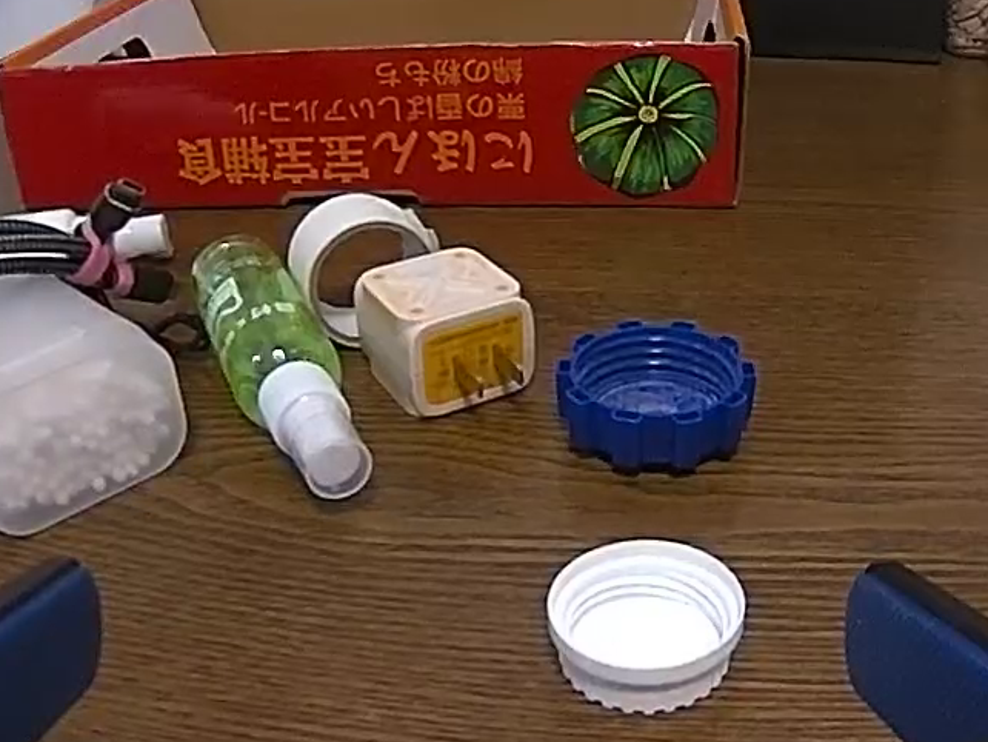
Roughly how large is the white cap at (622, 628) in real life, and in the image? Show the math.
Actual span ≈ 4.1 cm
Opposite edges: (547, 628), (744, 628)
Span in the image = 744 - 547 = 197 px
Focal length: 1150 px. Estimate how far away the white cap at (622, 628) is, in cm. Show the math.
Distance = focal length · actual span / span in the image = 1150 · 4.1 / 197 = 23.9 cm
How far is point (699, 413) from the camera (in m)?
0.29
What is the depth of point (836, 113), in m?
0.58
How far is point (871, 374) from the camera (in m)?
0.34
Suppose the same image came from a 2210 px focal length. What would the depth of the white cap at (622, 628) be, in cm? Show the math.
Distance = focal length · actual span / span in the image = 2210 · 4.1 / 197 = 46.0 cm
